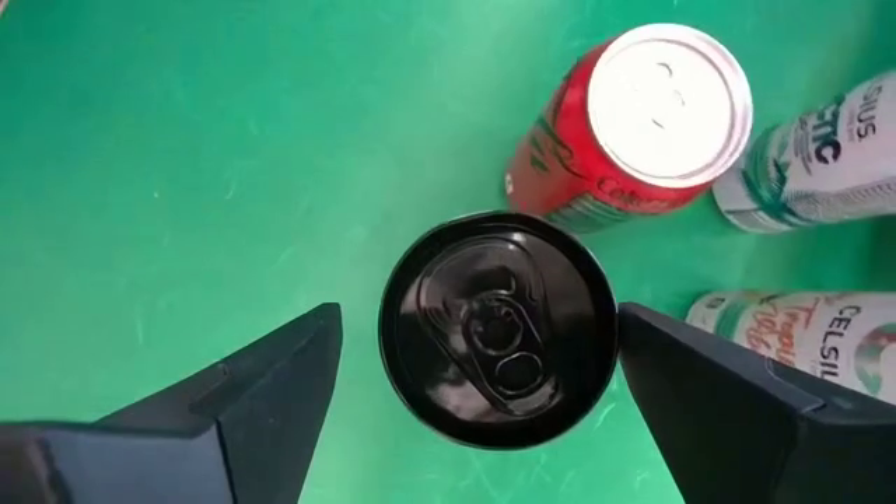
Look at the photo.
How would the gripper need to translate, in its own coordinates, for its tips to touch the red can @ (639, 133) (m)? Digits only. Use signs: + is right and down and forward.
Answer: (0.052, -0.040, 0.057)
